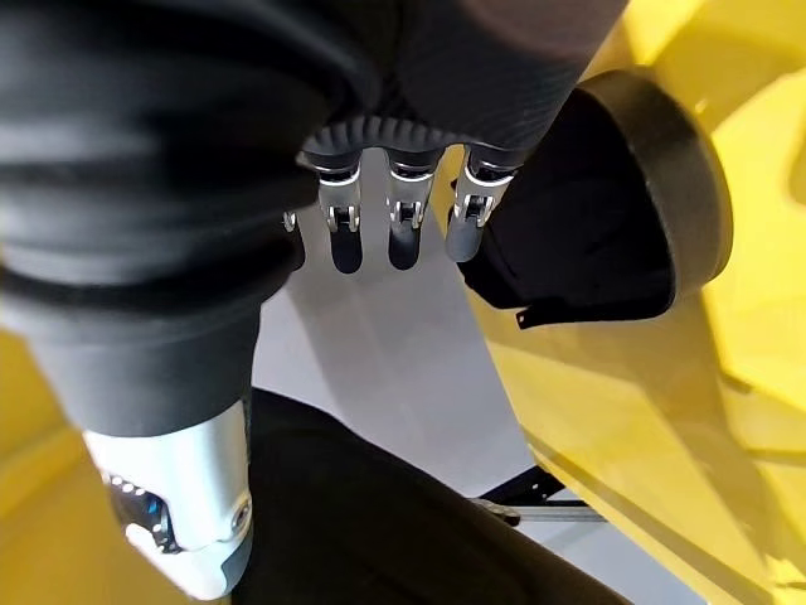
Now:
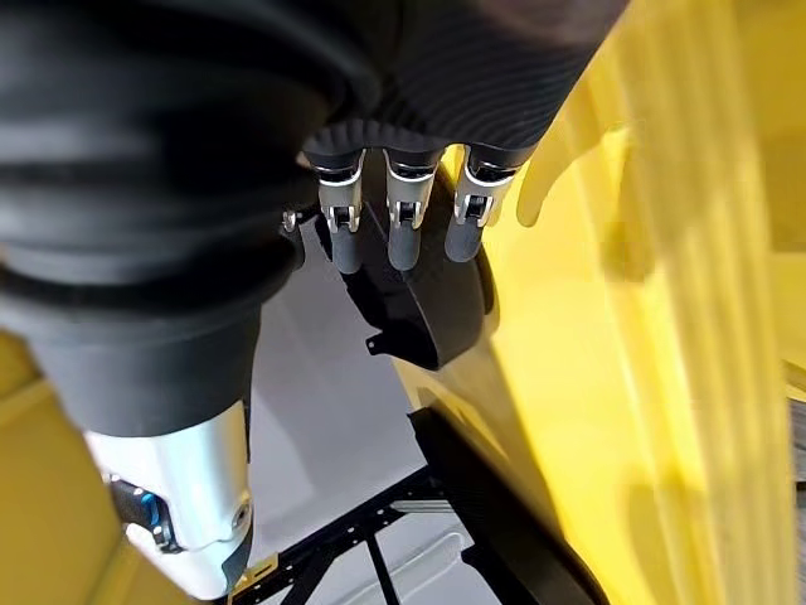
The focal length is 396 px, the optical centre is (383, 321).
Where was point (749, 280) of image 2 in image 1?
out of view
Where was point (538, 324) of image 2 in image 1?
[802, 234]
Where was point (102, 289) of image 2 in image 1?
on the gripper
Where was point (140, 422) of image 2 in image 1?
on the gripper
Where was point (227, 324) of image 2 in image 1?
on the gripper
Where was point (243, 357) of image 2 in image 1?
on the gripper
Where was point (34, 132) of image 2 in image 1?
on the gripper
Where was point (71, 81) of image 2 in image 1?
on the gripper
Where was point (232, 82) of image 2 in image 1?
on the gripper
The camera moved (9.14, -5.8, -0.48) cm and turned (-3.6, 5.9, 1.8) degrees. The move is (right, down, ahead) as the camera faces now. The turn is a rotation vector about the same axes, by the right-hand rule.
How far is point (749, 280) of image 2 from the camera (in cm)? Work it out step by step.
In image 1: out of view, so can't triangulate
Estimated depth ≈ 11.7 cm
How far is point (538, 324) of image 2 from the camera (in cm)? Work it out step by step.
In image 1: (802, 234)
Lens distortion: small
Without the rotation = (802, 234) rotated by (3.6, -5.9, -1.8) degrees = (726, 206)
Disparity in x = 726 − 538 = 188 px
Pixels from centre = 726 − 383 = 343 px
Depth = (focal length × move right − pixels from centre × move ahead) / disparity = (396 × 9.14 − 343 × (-0.48)) / 188 = (3619.44 − (-164.64)) / 188 = 3784.08 / 188 = 20.1 cm
